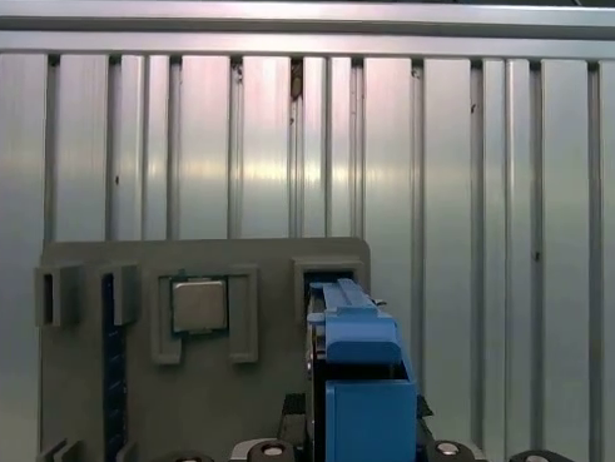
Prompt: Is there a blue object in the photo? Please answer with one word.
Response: Yes

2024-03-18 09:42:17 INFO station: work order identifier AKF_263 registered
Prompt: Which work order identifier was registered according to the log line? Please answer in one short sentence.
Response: The registered work order identifier is AKF_263.

Prompt: How far into the scene is the fixture at pixel (x=78, y=393), counting from the camera?
Response: 317 mm.

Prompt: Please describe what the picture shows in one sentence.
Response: A grey board holding a square silver chip and a blue component stands on a ridged metal surface, with parts of a gripper visible at the bottom edge.

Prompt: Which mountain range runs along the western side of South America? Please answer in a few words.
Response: The Andes.

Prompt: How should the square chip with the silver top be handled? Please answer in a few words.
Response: Gently, by its edges.

